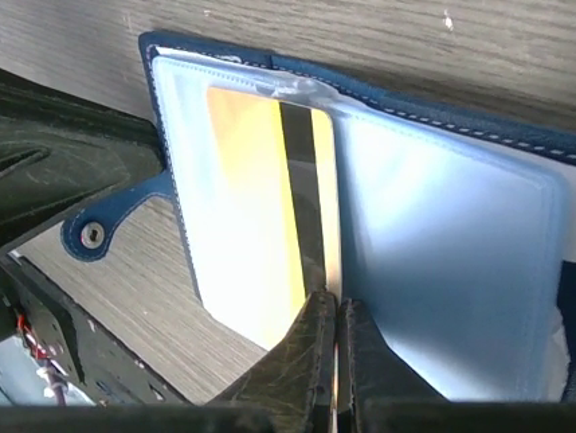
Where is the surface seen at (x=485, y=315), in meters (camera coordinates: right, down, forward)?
(0.042, 0.021, 0.119)

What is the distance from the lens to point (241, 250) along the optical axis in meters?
0.187

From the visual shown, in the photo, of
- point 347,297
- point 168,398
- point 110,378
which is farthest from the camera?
point 110,378

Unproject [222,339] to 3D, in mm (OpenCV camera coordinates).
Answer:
(-27, 52, 247)

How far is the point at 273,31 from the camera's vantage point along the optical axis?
0.487 ft

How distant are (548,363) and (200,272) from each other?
13.4cm

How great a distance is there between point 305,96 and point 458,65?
0.040m

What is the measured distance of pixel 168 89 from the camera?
0.594ft

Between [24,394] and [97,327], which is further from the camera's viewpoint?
[24,394]

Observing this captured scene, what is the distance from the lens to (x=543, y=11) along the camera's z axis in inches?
3.78

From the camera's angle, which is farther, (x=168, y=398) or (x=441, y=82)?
(x=168, y=398)

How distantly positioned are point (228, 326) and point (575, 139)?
14.7 cm

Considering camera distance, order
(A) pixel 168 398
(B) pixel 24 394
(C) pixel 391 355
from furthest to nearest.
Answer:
(B) pixel 24 394 → (A) pixel 168 398 → (C) pixel 391 355

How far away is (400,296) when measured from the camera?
137 mm

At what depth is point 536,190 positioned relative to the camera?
0.100m

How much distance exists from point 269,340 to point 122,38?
0.113 metres

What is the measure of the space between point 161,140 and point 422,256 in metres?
0.109

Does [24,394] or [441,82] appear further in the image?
[24,394]

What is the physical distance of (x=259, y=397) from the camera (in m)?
0.083

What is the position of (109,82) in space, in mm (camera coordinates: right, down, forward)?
(-65, -49, 226)

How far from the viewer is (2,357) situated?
0.719 m

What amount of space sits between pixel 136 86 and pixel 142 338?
158 millimetres

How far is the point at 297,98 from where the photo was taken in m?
0.140
